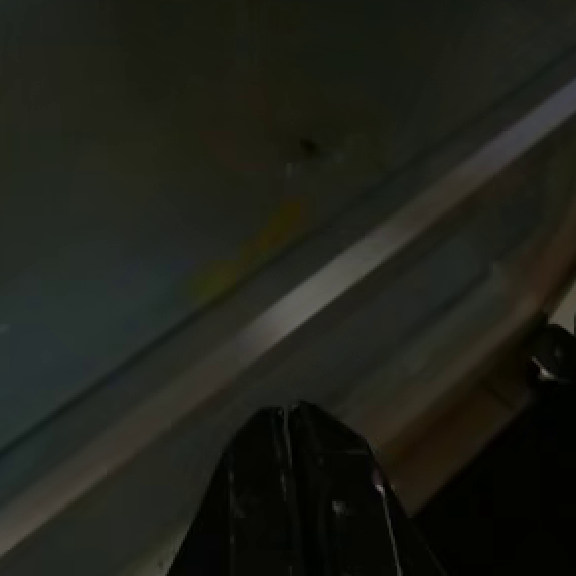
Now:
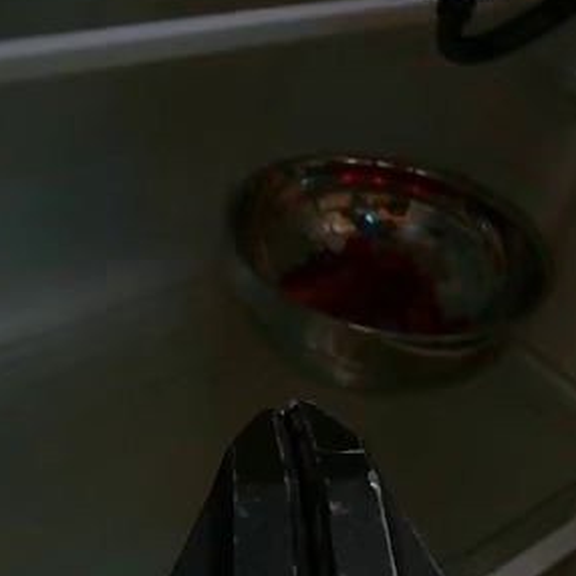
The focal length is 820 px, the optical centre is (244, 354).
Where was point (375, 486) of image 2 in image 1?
on the gripper
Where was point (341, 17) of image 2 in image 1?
out of view
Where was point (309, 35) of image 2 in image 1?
out of view
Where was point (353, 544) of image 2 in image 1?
on the gripper
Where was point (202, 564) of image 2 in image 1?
on the gripper
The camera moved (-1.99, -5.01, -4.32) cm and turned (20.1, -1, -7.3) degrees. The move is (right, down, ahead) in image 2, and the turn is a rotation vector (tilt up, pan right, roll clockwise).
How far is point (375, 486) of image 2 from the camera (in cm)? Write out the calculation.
In image 1: it moves with the camera, so can't triangulate
Depth by eye ≈ 8.5 cm
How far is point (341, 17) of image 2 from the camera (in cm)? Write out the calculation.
In image 1: out of view, so can't triangulate
Depth by eye ≈ 27.9 cm
